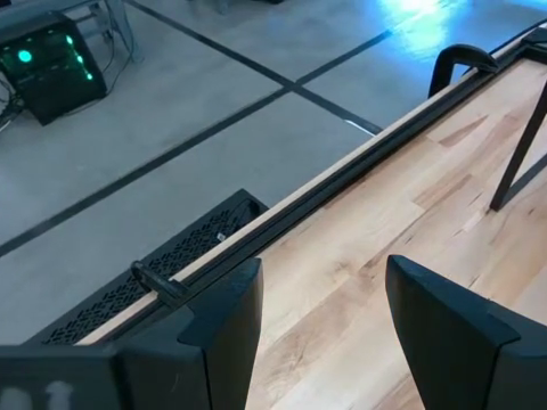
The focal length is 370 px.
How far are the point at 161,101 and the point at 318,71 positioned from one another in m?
1.04

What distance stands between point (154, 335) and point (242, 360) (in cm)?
2.6

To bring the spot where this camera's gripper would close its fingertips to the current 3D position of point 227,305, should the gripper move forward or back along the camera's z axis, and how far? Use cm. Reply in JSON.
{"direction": "back", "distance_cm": 3.5}

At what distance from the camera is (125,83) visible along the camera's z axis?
2628mm

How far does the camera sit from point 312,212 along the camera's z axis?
47.0 cm

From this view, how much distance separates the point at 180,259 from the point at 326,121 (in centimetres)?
145.4

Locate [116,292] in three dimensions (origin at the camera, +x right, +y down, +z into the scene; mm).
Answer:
(-321, 179, 766)

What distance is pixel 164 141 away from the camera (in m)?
2.10

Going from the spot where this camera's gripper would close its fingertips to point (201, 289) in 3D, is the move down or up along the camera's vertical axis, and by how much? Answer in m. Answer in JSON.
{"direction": "down", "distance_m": 0.072}

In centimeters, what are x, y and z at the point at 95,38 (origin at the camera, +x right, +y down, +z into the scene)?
(-138.2, -129.6, 291.5)

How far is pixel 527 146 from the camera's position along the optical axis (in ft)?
1.20

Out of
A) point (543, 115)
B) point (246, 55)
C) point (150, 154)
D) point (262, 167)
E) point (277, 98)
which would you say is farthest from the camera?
point (246, 55)

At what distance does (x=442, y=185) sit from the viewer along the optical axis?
47.2 centimetres

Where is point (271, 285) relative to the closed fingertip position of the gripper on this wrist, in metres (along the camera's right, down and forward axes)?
(-0.016, 0.069, 0.300)

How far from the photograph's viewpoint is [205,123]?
2.17 meters

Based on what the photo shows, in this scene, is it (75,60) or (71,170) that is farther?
(75,60)

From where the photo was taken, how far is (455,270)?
388 millimetres

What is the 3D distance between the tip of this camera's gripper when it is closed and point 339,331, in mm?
280

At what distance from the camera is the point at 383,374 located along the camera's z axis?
1.084ft

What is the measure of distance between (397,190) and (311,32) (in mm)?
2689

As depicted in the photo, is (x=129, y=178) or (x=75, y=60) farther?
(x=75, y=60)

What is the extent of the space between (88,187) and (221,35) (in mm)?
1725

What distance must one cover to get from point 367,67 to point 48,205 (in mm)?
2010

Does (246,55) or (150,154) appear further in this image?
(246,55)

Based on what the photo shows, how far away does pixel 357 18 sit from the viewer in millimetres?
2883

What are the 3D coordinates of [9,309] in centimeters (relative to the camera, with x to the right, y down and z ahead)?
(-104.2, 41.3, 148.4)

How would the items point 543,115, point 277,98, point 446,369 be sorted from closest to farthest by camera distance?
point 446,369
point 543,115
point 277,98
